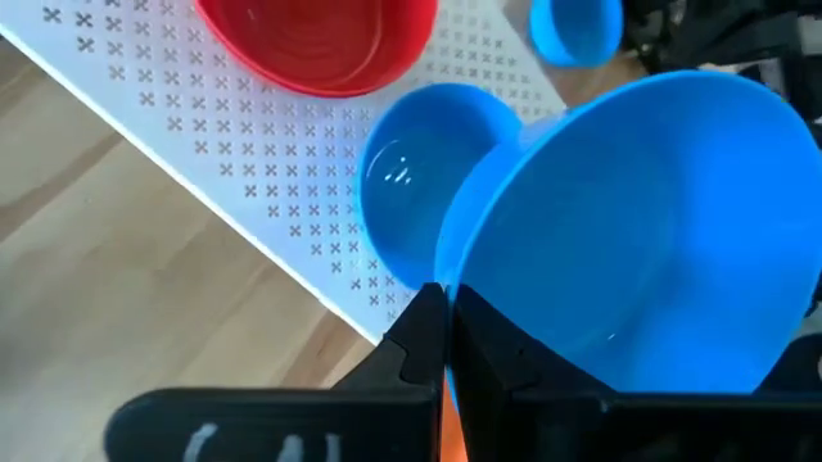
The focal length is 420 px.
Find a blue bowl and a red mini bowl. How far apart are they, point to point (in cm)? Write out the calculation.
Blue bowl: at (446, 122), depth ≈ 26.1 cm
Red mini bowl: at (329, 46), depth ≈ 23.7 cm
Difference in the image plane ≈ 7.8 cm
Depth difference = 26.1 − 23.7 = 2.4 cm
Distance = √(difference in the image plane² + depth difference²) = √(7.8² + 2.4²) = 8.2 cm
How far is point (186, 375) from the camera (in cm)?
35.2
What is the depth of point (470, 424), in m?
0.08
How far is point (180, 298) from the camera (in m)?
0.35
